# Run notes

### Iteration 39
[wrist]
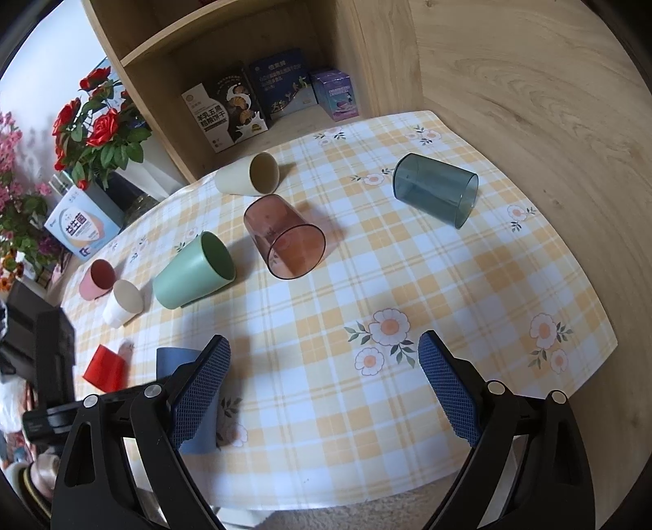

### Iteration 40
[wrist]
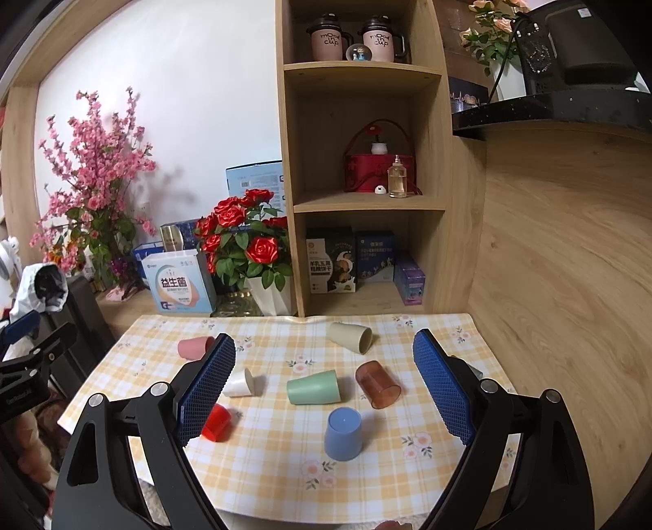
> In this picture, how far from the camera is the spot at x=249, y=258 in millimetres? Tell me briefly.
Close to 618 mm.
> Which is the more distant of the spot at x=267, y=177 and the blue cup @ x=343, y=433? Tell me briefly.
It would be the spot at x=267, y=177.
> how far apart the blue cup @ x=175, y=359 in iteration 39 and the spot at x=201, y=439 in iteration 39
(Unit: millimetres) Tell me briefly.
80 mm or so.
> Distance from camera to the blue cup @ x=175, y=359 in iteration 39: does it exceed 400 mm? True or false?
False
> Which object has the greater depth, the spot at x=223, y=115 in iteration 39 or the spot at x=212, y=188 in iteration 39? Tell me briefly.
The more distant is the spot at x=223, y=115 in iteration 39.
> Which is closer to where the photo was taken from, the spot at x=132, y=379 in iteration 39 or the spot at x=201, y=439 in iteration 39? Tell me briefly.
It's the spot at x=201, y=439 in iteration 39.
